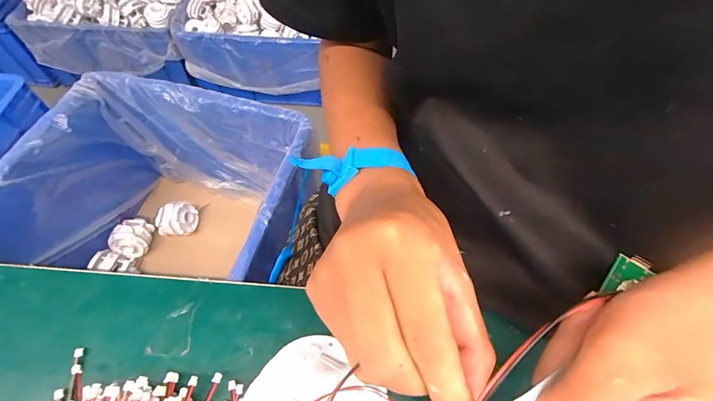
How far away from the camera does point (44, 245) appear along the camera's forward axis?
0.595 meters

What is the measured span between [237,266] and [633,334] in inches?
15.93

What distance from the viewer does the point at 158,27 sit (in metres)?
1.155

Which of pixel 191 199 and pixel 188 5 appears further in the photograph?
pixel 188 5

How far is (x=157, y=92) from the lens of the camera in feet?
2.001

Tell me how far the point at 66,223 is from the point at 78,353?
20.08 inches

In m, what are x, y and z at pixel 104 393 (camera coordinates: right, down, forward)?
(-0.143, 0.109, 0.206)

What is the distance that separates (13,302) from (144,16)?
1.171 m

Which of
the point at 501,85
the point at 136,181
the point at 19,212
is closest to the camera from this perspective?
the point at 501,85

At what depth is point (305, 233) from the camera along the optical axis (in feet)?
1.357

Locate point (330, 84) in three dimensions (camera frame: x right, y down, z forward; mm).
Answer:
(-24, -105, 331)

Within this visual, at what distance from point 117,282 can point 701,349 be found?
1.071 feet

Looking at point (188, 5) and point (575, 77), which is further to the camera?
point (188, 5)

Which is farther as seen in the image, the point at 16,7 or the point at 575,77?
the point at 16,7

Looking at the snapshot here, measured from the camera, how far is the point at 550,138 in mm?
227

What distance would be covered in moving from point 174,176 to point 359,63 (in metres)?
0.667

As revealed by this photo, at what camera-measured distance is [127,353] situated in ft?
0.782

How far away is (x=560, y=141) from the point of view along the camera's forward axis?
0.224 m

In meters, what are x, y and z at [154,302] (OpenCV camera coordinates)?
(-0.142, 0.072, 0.256)

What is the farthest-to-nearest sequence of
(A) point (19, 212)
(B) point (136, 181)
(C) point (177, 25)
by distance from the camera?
(C) point (177, 25)
(B) point (136, 181)
(A) point (19, 212)

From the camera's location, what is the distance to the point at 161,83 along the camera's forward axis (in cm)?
60.7

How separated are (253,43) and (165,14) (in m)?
0.300

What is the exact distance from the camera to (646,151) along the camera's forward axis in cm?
19.2
